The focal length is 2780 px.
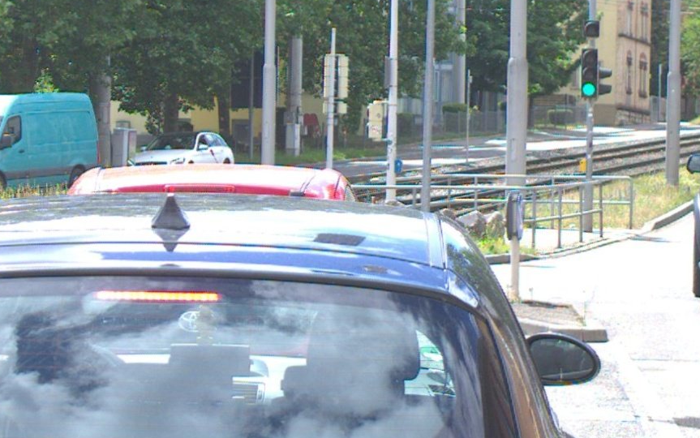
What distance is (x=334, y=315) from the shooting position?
462 cm

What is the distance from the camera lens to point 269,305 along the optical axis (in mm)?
4625

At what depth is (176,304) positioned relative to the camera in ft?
15.3

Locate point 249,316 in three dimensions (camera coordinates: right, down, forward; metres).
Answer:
(-0.17, 0.16, 4.64)

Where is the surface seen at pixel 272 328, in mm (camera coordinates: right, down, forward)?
(-129, 183, 4639)

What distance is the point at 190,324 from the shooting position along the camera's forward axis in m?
4.60

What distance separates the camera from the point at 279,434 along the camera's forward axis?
16.6 feet

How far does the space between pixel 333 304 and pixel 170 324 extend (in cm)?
27

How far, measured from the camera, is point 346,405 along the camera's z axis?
5115 mm

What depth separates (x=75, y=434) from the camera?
4878mm

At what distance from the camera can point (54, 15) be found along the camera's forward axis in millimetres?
73884

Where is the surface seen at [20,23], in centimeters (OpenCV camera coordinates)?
(-831, -491, 6987)

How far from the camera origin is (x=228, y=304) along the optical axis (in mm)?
4595
